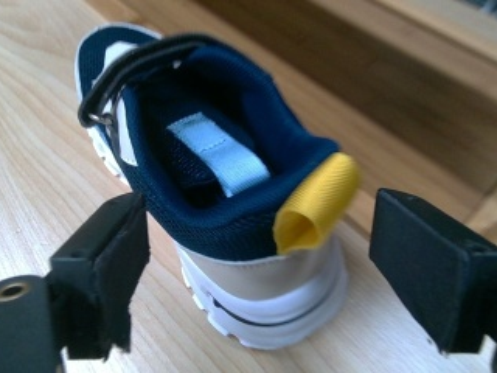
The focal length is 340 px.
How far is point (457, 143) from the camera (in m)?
0.23
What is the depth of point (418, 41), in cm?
29.0
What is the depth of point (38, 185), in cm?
21.6
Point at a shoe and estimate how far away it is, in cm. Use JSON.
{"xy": [247, 233], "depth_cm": 12.0}
